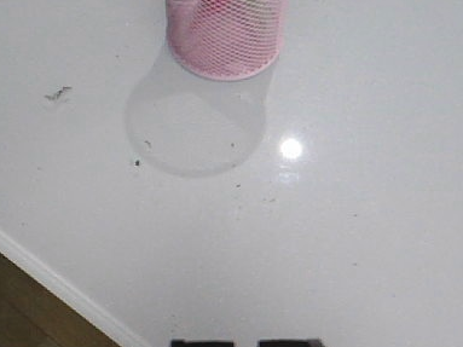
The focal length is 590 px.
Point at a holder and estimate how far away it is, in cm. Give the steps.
Position in the image: (225, 15)
Endpoints: (166, 15), (282, 15)
Size in pixels = 282 − 166 = 116 px
Actual size ≈ 7.3 cm
Depth = focal length × actual size ÷ size in pixels = 590 × 7.3 ÷ 116 = 37.1 cm
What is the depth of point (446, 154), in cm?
38.8
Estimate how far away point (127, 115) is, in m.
0.391
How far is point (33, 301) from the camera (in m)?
1.145
